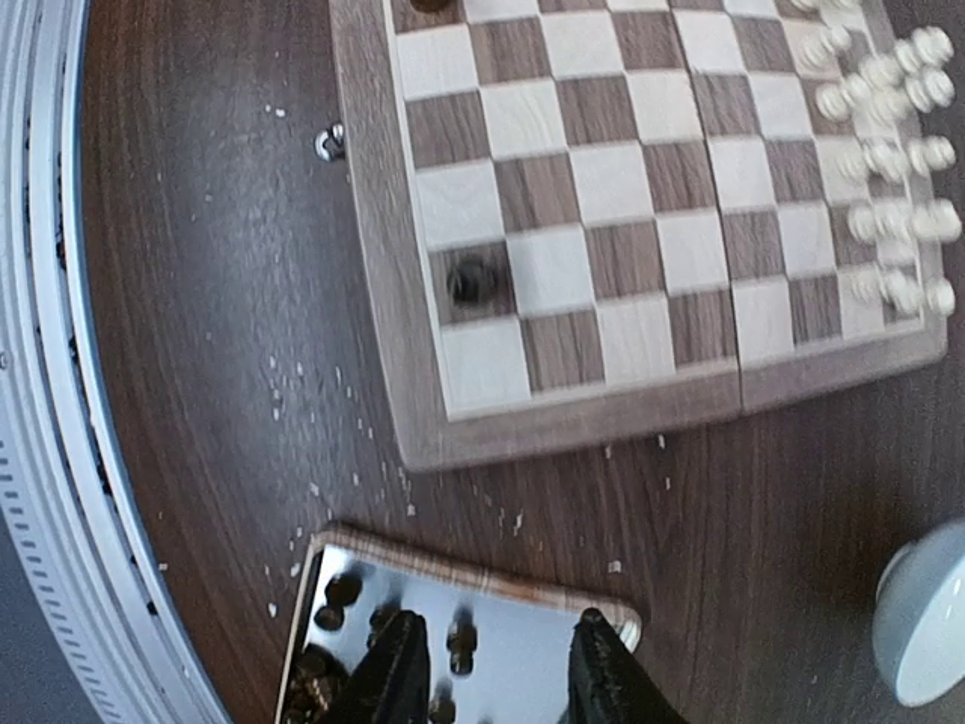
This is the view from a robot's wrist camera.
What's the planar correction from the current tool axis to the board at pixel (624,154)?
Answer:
Right: 51 millimetres, up: 86 millimetres
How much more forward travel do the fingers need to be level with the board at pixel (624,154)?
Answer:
139 millimetres
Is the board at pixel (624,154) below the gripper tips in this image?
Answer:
No
